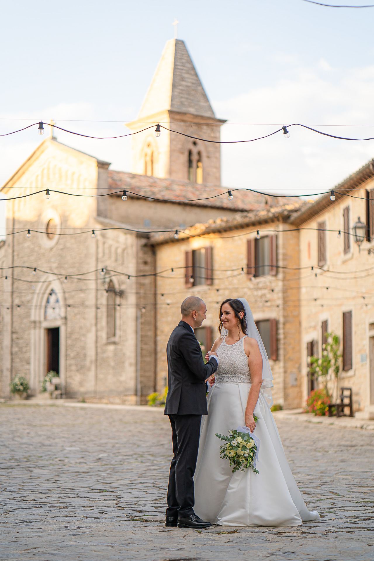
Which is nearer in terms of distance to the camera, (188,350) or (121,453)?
(188,350)

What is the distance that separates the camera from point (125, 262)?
1104 inches

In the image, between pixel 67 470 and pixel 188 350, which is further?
pixel 67 470

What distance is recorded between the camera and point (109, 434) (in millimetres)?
15234

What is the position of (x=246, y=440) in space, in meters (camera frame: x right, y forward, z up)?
(0.45, 5.74, -1.21)

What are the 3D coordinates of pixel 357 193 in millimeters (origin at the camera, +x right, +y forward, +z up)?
(4224, 18734, 2150)

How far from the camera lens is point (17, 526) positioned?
5.70m

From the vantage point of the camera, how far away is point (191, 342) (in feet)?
19.0

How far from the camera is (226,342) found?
6.18 metres

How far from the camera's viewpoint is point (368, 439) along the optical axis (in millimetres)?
13969

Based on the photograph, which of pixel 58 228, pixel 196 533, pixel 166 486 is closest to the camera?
pixel 196 533

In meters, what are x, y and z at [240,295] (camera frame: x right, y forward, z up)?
(1.78, 25.02, -0.50)

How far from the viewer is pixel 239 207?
3173 cm

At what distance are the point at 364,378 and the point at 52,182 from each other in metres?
17.5

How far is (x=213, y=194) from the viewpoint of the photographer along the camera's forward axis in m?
33.1

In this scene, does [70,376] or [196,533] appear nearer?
[196,533]

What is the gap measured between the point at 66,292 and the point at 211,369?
83.9 ft

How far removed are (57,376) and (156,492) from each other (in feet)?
79.5

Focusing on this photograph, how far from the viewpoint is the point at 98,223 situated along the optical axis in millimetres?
28922

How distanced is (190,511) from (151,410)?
18815mm

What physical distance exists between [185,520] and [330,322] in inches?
644

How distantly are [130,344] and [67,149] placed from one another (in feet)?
28.4

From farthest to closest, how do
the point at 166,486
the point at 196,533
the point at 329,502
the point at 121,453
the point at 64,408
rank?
the point at 64,408
the point at 121,453
the point at 166,486
the point at 329,502
the point at 196,533
